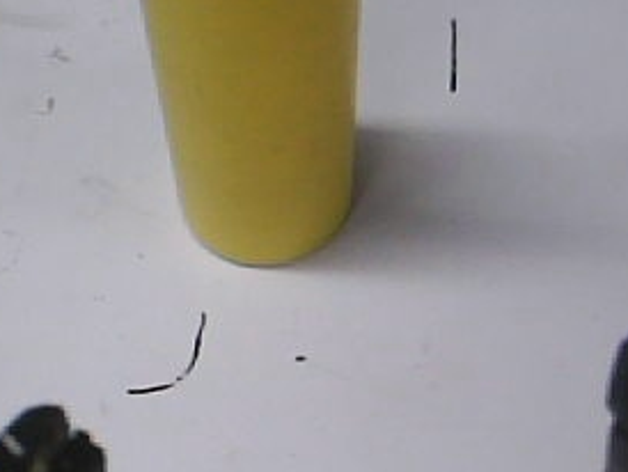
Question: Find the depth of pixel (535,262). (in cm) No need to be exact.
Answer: 39 centimetres

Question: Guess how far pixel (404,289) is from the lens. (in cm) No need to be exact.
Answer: 38 centimetres

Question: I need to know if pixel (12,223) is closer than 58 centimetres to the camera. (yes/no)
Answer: yes

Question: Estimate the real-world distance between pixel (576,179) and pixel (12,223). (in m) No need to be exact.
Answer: 0.20 metres

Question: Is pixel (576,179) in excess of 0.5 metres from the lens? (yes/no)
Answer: no

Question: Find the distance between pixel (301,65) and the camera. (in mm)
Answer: 301 millimetres

